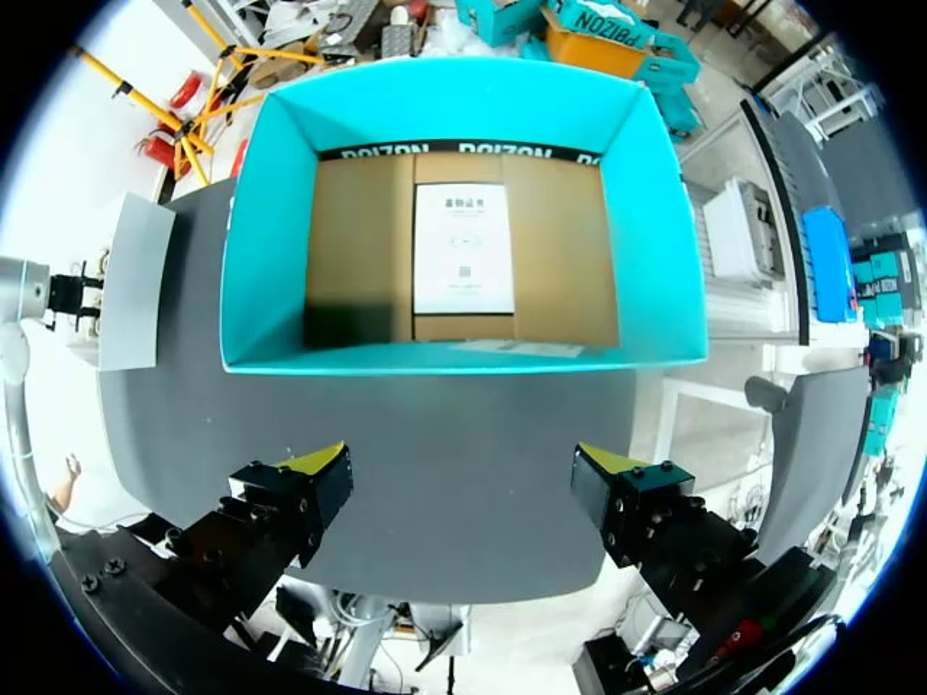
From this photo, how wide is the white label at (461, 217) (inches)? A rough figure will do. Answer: 4 inches.
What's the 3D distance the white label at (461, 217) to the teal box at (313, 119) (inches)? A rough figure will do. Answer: 9 inches.
